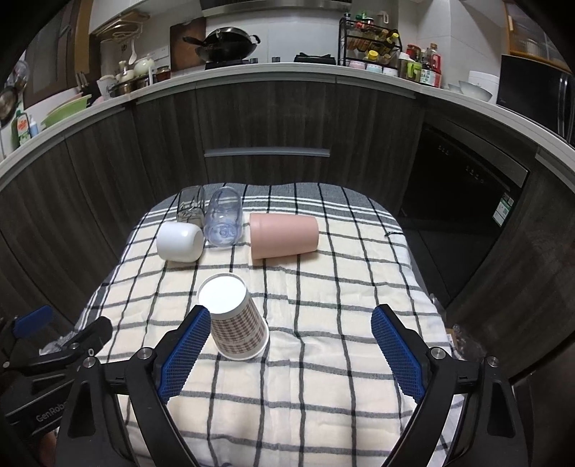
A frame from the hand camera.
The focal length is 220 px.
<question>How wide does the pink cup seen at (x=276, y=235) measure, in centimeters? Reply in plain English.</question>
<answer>The pink cup seen at (x=276, y=235) is roughly 6.5 cm across.</answer>
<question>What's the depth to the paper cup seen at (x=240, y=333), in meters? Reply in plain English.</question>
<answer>Seen from the camera, the paper cup seen at (x=240, y=333) lies at a depth of 0.208 m.</answer>
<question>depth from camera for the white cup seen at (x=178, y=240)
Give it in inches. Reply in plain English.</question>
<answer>Seen from the camera, the white cup seen at (x=178, y=240) lies at a depth of 12.3 in.</answer>
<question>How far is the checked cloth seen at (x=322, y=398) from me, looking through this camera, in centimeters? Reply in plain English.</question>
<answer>From the lens, the checked cloth seen at (x=322, y=398) is about 20.4 cm away.</answer>
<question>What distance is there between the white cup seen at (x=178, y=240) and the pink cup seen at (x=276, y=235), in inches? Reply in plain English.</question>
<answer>The white cup seen at (x=178, y=240) and the pink cup seen at (x=276, y=235) are 6.0 in apart.</answer>
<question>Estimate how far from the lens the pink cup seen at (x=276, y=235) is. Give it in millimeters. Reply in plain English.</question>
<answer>The range from the camera to the pink cup seen at (x=276, y=235) is 325 mm.</answer>
